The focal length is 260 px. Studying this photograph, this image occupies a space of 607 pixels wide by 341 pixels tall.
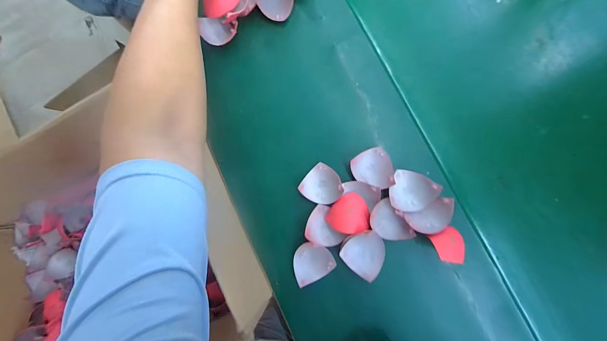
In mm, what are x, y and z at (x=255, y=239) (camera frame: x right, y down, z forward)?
(-77, 110, 411)

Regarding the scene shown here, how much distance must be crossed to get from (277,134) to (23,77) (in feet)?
6.075

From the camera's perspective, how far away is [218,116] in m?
0.410

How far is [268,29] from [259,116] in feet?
0.469

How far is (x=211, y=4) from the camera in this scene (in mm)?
406

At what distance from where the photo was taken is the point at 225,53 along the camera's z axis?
0.416m

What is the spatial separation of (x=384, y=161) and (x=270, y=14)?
294 mm

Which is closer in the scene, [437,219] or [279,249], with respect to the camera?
[437,219]

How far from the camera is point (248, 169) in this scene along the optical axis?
0.420 meters

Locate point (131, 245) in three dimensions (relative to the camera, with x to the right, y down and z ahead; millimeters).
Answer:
(-127, 55, 190)

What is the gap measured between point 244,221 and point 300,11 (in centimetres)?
34.8

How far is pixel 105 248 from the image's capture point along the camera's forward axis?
187 mm

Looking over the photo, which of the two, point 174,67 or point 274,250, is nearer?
point 174,67

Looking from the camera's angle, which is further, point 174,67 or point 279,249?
point 279,249

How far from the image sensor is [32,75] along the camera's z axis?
143.3 cm

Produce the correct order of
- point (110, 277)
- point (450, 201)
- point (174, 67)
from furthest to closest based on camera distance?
point (450, 201)
point (174, 67)
point (110, 277)

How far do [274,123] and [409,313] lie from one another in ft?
1.152

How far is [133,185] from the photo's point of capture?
0.204m

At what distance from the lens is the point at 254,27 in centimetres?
41.9

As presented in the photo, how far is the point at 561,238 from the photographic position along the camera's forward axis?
1.859ft

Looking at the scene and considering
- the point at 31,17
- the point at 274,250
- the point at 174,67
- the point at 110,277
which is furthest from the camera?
the point at 31,17

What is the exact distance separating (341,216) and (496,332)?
259 millimetres

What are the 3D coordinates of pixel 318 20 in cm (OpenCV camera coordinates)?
(2.4, -23.8, 40.9)
